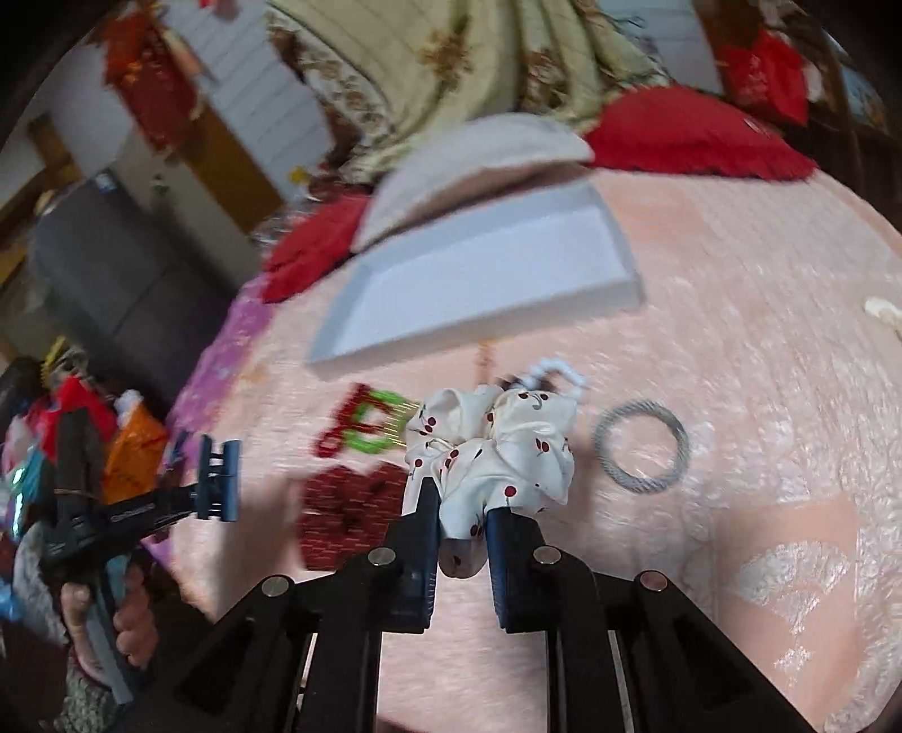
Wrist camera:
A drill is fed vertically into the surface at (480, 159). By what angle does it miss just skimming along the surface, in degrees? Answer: 57
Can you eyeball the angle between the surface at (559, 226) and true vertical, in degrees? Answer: 89
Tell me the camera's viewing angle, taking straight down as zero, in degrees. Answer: 50
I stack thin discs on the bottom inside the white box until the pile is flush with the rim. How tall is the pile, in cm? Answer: 2.9
